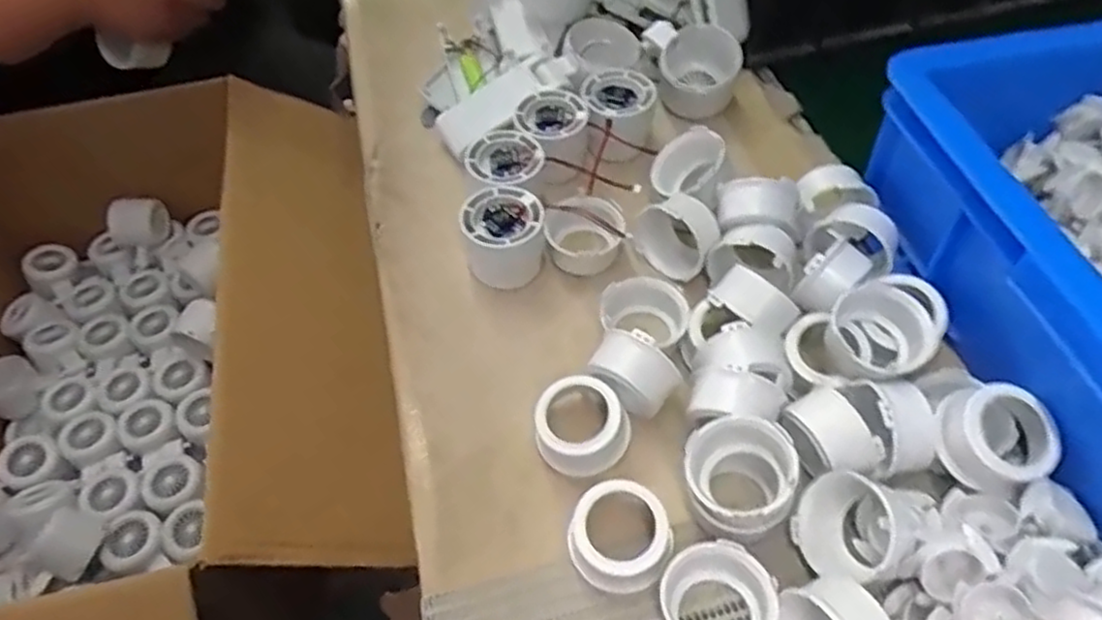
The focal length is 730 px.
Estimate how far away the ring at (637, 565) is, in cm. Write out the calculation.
Endpoints: (620, 479), (620, 594)
Physical size ≈ 5.9 cm
Size in pixels = 594 - 479 = 115 px
Depth = focal length * physical size / size in pixels = 730 * 5.9 / 115 = 37.5 cm
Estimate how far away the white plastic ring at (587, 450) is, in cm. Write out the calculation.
Endpoints: (582, 374), (582, 478)
Physical size ≈ 5.9 cm
Size in pixels = 478 - 374 = 104 px
Depth = focal length * physical size / size in pixels = 730 * 5.9 / 104 = 41.4 cm
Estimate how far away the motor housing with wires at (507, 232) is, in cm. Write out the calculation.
Endpoints: (501, 186), (501, 290)
Physical size ≈ 6.9 cm
Size in pixels = 290 - 186 = 104 px
Depth = focal length * physical size / size in pixels = 730 * 6.9 / 104 = 48.4 cm
